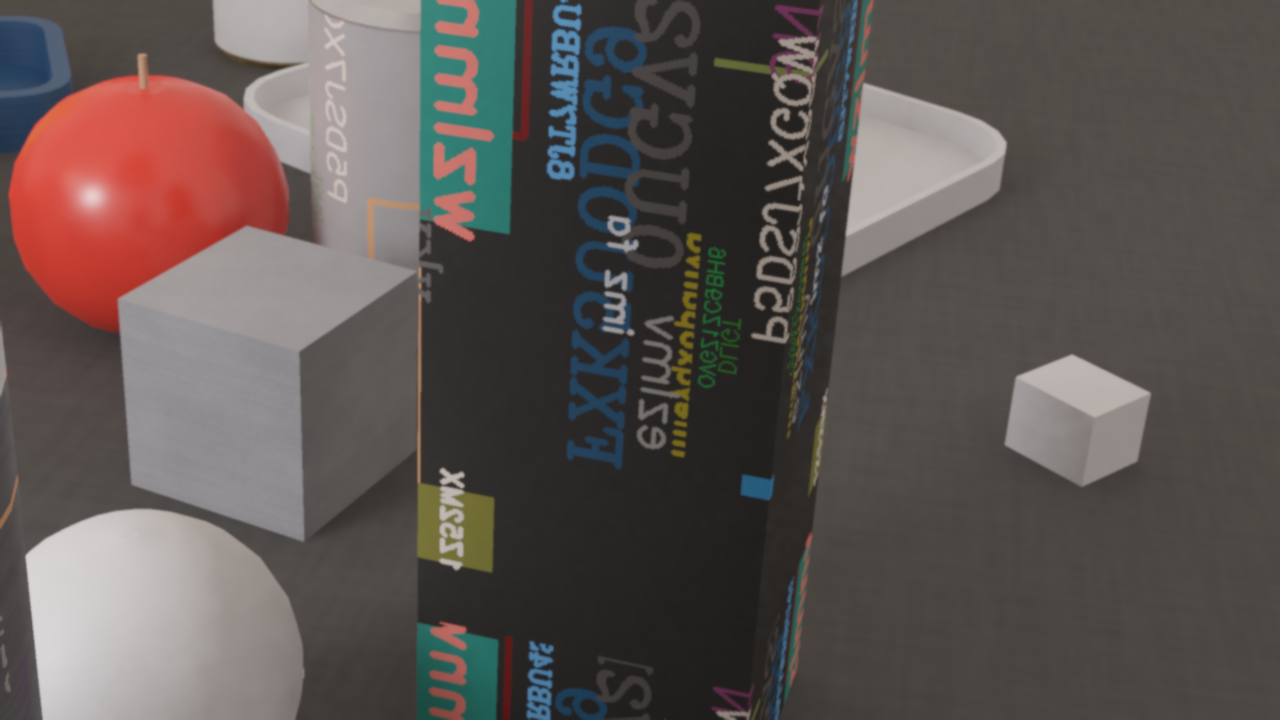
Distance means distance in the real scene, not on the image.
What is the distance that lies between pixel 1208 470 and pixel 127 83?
34.2cm

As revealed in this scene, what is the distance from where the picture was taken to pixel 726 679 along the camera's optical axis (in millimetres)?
398

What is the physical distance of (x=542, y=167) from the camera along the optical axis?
1.179 feet

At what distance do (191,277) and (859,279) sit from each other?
25.2 cm

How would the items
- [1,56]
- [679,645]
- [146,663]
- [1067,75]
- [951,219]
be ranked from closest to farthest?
[146,663] < [679,645] < [951,219] < [1,56] < [1067,75]

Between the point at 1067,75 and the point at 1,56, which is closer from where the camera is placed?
the point at 1,56

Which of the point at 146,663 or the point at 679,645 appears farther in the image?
the point at 679,645

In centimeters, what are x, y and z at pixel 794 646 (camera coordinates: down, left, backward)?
(6.8, -3.6, -46.0)

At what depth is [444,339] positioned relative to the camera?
38.1 cm

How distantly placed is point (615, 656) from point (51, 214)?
256 mm

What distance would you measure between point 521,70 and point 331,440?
7.31 inches

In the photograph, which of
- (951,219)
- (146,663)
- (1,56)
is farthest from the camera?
(1,56)

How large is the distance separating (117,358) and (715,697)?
27.1 cm

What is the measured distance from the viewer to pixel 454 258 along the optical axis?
373 millimetres

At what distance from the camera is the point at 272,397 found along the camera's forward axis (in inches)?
19.55

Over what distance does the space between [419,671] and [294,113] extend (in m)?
0.409

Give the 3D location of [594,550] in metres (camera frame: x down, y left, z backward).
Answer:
(0.038, 0.009, -0.393)

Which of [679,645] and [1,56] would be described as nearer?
[679,645]

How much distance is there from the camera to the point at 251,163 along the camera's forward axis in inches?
23.01

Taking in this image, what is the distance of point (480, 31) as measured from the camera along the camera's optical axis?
1.151ft

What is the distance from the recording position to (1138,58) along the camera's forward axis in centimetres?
91.7

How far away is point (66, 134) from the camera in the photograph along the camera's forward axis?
57.2cm

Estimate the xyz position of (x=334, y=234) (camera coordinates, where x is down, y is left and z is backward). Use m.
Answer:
(-0.038, 0.094, -0.599)
